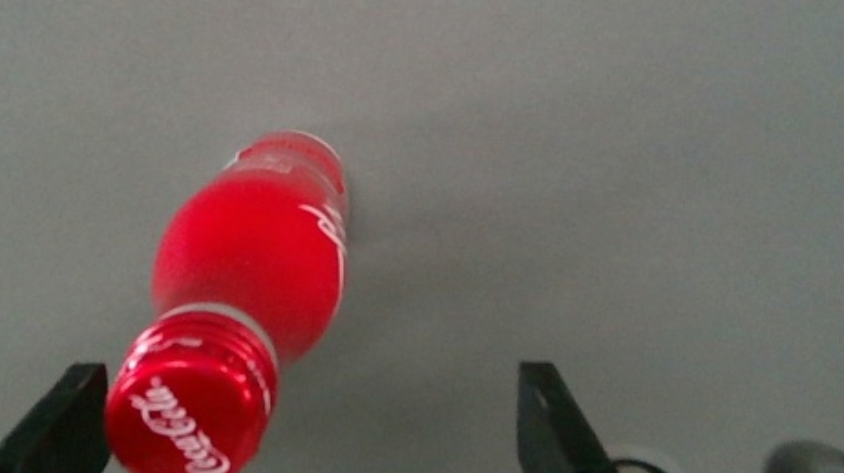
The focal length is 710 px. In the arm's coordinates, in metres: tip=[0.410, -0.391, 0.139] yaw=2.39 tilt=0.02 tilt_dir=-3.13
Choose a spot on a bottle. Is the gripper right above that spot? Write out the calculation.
Bottle: pixel (254, 262)
Spot straight below the gripper: (307, 362)
Gap right in the image ≈ -0.011 m
Gap up in the image ≈ 0.025 m
Image right, in the arm's axes = (cos(yaw), sin(yaw)) = (cos(2.39), sin(2.39)) = (-0.731, 0.683)
Image up, in the arm's axes = (-sin(yaw), cos(yaw)) = (-0.683, -0.731)
Move = gap right * image right + gap up * image up = -0.011 * (-0.731, 0.683) + 0.025 * (-0.683, -0.731) = (-0.009, -0.026) m
New position = tip + move = (0.410, -0.391) + (-0.009, -0.026) = (0.401, -0.417) m
Length of the move = sqrt((-0.009)^2 + (-0.026)^2) = 0.028 m
Lined up (within 0.02 m)? 0.028 >= 0.02, so no
